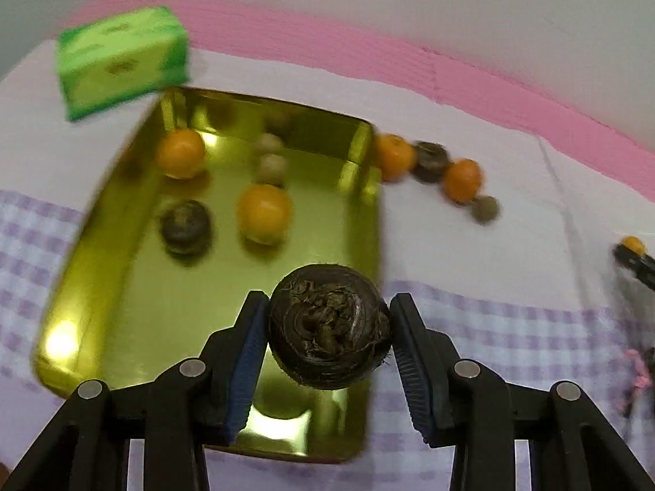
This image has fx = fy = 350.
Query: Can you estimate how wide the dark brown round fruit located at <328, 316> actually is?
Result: The dark brown round fruit located at <328, 316> is roughly 3.7 cm across.
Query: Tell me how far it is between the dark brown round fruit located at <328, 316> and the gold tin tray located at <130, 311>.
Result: The dark brown round fruit located at <328, 316> and the gold tin tray located at <130, 311> are 15.8 cm apart.
